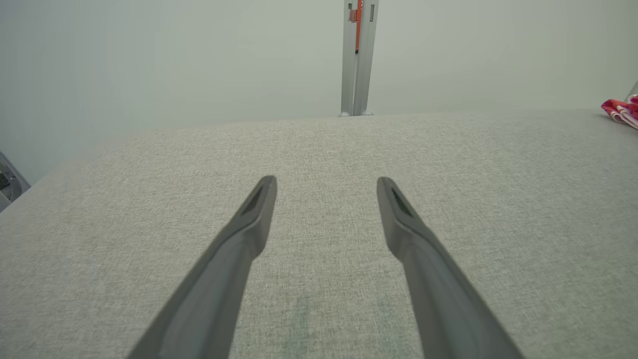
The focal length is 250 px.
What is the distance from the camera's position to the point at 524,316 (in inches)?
5.38

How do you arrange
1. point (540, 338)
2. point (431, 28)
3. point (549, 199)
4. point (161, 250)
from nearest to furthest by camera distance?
point (540, 338) < point (161, 250) < point (549, 199) < point (431, 28)

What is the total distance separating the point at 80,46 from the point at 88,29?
0.04 m

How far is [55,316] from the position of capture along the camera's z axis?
142mm

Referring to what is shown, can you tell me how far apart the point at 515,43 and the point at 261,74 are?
26.76 inches

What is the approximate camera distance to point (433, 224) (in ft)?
0.62

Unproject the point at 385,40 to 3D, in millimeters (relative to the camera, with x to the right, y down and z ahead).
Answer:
(166, -324, 594)

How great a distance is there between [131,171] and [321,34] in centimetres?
49.6

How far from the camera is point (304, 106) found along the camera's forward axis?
672 mm

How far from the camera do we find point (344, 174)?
0.793ft

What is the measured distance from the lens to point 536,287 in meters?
0.15

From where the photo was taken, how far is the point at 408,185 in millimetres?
227

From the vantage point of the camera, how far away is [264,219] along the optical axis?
8.5 cm

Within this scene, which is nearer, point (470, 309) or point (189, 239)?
point (470, 309)

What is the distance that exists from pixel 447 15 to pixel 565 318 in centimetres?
66.0

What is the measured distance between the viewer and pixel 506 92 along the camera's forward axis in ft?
2.34

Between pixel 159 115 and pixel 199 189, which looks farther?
pixel 159 115

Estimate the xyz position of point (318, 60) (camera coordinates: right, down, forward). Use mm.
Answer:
(0, -278, 605)

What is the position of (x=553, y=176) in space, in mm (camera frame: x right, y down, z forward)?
(237, 5, 236)

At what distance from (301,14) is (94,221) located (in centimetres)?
54.6

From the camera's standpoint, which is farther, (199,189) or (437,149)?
(437,149)

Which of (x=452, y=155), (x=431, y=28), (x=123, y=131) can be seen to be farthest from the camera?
(x=123, y=131)

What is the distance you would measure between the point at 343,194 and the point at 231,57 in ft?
1.69
